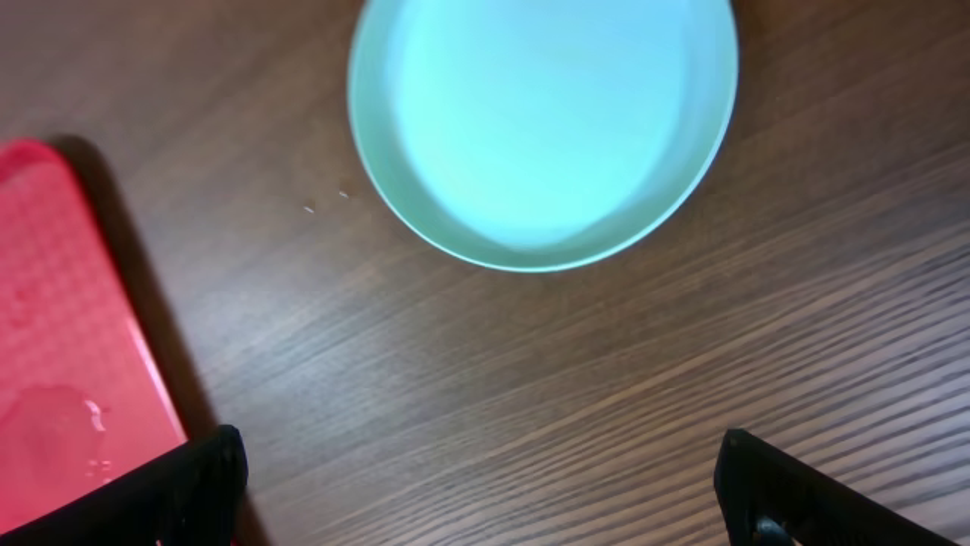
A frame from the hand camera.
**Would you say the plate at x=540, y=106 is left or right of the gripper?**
right

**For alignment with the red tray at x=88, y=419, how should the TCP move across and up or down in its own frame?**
left by 28.5 cm; down by 17.2 cm

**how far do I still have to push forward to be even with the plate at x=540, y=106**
approximately 19.7 cm

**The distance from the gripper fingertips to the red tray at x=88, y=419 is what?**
approximately 38.9 cm

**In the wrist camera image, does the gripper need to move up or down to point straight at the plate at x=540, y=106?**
up

